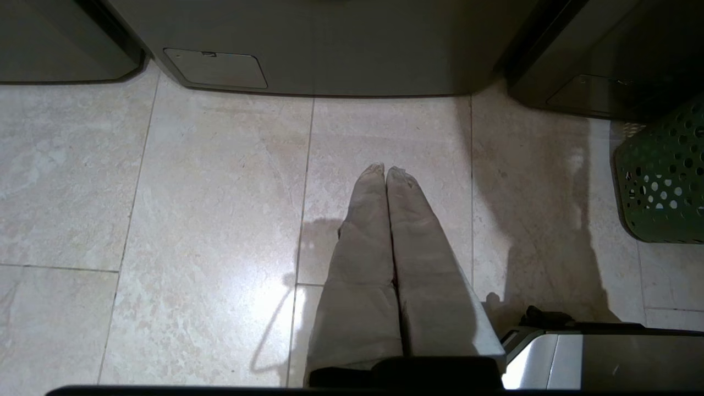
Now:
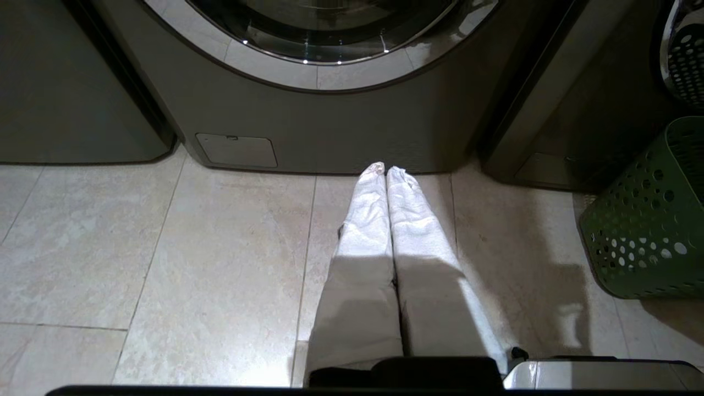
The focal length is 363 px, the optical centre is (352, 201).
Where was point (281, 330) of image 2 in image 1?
[279, 273]
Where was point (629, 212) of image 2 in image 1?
[684, 154]
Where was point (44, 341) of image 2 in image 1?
[34, 282]
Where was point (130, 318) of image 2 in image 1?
[120, 259]
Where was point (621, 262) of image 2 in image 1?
[659, 208]
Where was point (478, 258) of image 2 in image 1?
[494, 196]
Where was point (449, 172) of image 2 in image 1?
[469, 95]
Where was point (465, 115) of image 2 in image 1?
[499, 27]
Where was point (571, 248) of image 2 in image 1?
[599, 185]
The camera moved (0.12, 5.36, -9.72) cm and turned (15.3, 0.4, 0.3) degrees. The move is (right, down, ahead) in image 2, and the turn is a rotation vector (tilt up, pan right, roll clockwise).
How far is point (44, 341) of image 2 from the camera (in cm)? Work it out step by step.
Match in image 1: (34, 282)
Lens distortion: small
With the camera's turn undone = (34, 282) rotated by (-15.3, -0.4, -0.3) degrees = (-4, 396)
Parallax in y = 396 − 341 = 55 px
Pixels from centre = 396 − 201 = 195 px
Depth = (focal length × move down − pixels from centre × move ahead) / parallax = (363 × 5.36 − 195 × (-9.72)) / 55 = (1945.68 − (-1895.4)) / 55 = 3841.08 / 55 = 69.8 cm
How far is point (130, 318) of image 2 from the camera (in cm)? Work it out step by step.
Match in image 1: (120, 259)
Lens distortion: small
With the camera's turn undone = (120, 259) rotated by (-15.3, -0.4, -0.3) degrees = (97, 367)
Parallax in y = 367 − 318 = 49 px
Pixels from centre = 367 − 201 = 166 px
Depth = (focal length × move down − pixels from centre × move ahead) / parallax = (363 × 5.36 − 166 × (-9.72)) / 49 = (1945.68 − (-1613.52)) / 49 = 3559.2 / 49 = 72.6 cm
